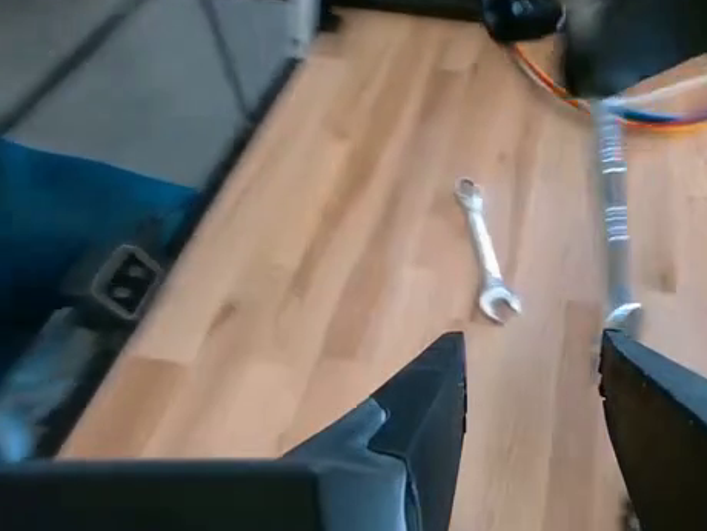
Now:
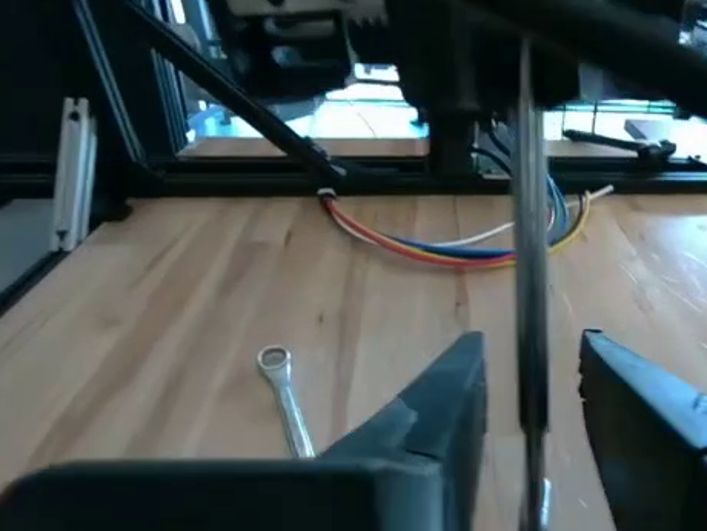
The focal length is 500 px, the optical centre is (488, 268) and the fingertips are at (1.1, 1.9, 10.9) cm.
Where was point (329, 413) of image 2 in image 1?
[507, 241]
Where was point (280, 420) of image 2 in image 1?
[470, 241]
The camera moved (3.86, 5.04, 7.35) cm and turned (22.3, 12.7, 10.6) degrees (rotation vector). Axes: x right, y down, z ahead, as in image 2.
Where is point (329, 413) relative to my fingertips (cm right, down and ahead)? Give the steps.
Match in image 1: (507, 241)
Lens distortion: small
Corrected for the turn = (507, 241) rotated by (-22.3, -12.7, -10.6) degrees = (406, 451)
Disparity in x = 406 - 329 = 77 px
Pixels from centre = 406 - 488 = -82 px
Depth = (focal length * move right - pixels from centre * move ahead) / disparity = (500 * 3.86 - (-82) * 7.35) / 77 = (1930 - (-602.7)) / 77 = 2532.7 / 77 = 32.9 cm
Right of the camera = (x - centre x) * depth / focal length = (329 - 488) * 32.9 / 500 = -10.5 cm
Down from the camera = (y - centre y) * depth / focal length = (413 - 268) * 32.9 / 500 = 9.5 cm
Offset = (right, down, depth) - fingertips = (-10.5, 9.5, 32.9) - (1.1, 1.9, 10.9) = (-11.6, 7.6, 22.0) cm
Between the fingers? no
